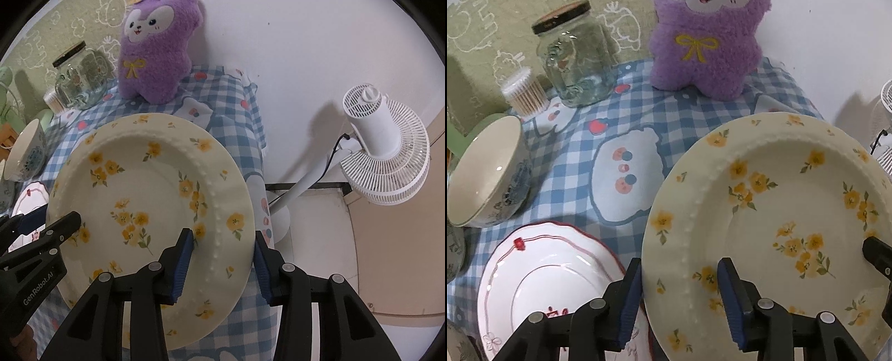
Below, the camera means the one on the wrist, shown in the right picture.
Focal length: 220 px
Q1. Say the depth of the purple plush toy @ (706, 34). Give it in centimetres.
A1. I'd say 18.4 centimetres.

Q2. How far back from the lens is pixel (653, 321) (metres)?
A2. That's 0.091 metres.

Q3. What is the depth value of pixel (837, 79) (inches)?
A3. Around 13.3 inches.

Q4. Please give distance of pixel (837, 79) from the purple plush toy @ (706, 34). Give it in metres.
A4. roughly 0.383 metres

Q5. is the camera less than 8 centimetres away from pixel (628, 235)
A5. No.

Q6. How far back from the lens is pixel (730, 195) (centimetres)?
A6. It's roughly 13.0 centimetres from the lens.

